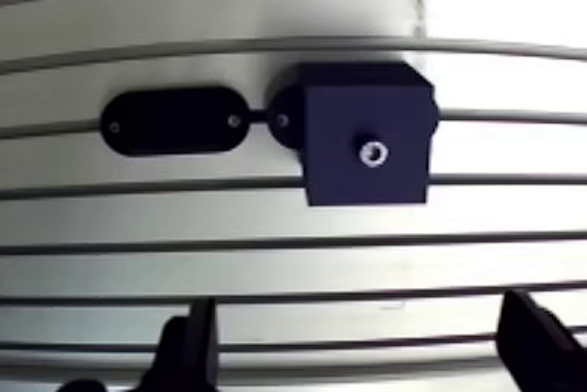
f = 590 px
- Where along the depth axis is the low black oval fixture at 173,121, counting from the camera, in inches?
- 15.1 in
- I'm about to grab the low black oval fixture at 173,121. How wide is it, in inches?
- 1.8 in
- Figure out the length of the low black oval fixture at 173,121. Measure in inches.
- 4.2 in
